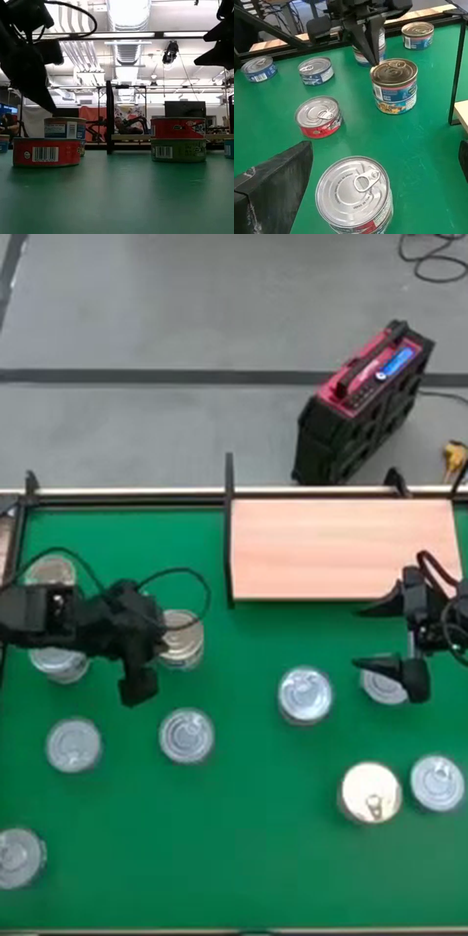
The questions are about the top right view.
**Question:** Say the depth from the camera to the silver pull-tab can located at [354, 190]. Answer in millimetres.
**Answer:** Roughly 239 millimetres from the viewpoint.

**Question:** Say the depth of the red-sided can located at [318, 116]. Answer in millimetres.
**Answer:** Roughly 387 millimetres from the viewpoint.

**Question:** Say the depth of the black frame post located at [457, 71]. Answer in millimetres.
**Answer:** Roughly 290 millimetres from the viewpoint.

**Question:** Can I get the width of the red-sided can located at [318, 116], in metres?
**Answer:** I'd put it at 0.079 metres.

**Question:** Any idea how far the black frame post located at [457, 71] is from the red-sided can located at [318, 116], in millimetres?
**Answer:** Around 243 millimetres, point to point.

